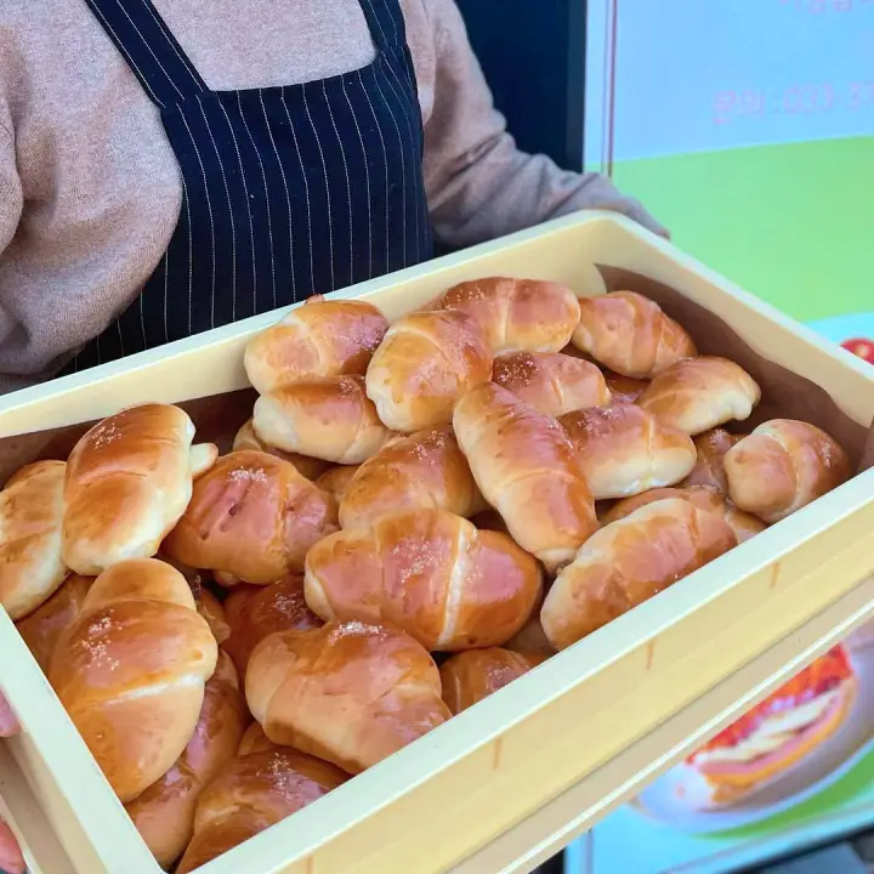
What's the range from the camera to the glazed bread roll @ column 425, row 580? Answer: Maybe 65.2 centimeters.
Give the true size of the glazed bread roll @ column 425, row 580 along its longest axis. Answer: Looks like 10.5 centimeters.
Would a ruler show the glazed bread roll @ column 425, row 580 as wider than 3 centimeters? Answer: Yes.
